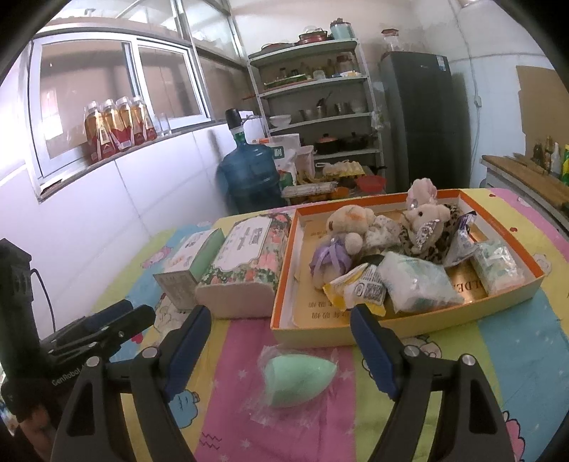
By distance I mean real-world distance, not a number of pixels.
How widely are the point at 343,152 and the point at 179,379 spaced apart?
6.704 feet

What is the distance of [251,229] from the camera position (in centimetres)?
26.2

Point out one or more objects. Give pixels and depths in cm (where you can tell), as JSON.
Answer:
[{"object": "green sponge", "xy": [297, 375], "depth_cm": 12.8}, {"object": "orange-rimmed box", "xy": [506, 295]}]

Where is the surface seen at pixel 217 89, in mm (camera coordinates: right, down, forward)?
(-510, -1265, 1331)

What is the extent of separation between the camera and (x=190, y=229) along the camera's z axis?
0.496 m

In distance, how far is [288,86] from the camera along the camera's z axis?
1.475 metres

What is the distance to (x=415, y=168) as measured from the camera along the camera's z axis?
1497 mm

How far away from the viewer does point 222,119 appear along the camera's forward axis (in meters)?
1.151

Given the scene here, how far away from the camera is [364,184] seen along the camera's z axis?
3.631 ft

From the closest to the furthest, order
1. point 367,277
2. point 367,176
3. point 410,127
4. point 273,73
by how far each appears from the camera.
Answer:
1. point 367,277
2. point 367,176
3. point 410,127
4. point 273,73

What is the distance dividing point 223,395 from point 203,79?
143.0 centimetres

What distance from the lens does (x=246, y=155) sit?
93.1cm

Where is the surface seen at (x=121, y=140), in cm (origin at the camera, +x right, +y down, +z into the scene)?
(-45.6, -30.8, 43.8)

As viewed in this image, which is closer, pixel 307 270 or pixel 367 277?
pixel 367 277

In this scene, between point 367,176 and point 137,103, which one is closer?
point 137,103

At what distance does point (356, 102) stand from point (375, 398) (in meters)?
2.237

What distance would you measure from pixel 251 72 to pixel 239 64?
0.258m

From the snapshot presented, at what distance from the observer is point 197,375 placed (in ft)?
0.579
